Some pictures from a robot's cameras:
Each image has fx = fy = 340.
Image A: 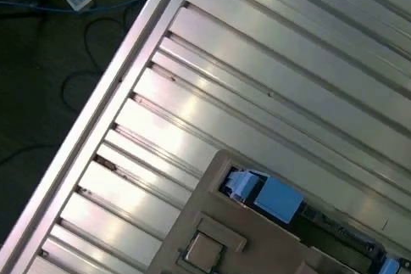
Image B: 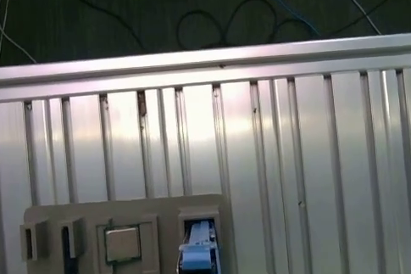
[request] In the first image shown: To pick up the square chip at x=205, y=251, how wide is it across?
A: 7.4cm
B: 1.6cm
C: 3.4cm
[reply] C
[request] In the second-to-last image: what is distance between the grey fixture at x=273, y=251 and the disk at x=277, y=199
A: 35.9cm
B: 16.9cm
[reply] B
